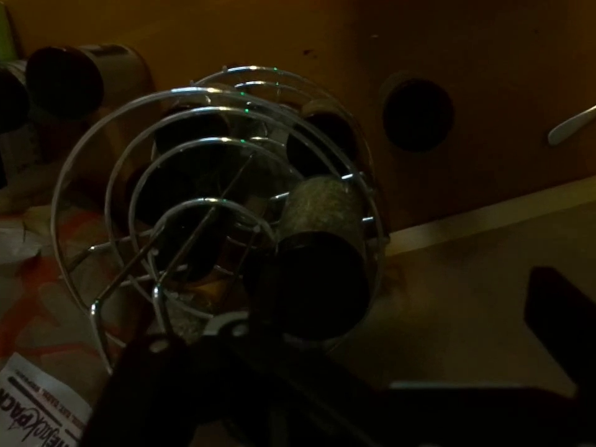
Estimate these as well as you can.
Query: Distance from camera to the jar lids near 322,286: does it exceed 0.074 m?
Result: Yes.
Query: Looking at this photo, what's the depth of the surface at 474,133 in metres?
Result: 0.376 m.
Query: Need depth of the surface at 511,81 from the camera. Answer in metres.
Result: 0.357 m.
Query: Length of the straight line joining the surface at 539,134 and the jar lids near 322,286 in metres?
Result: 0.292 m.
